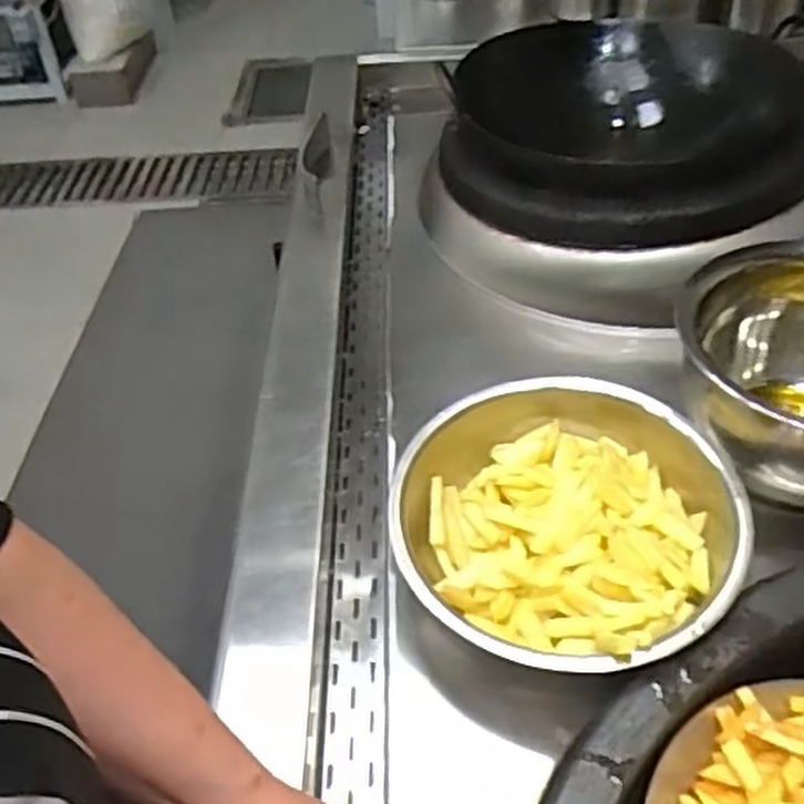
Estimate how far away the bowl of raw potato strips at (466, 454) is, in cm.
70.3
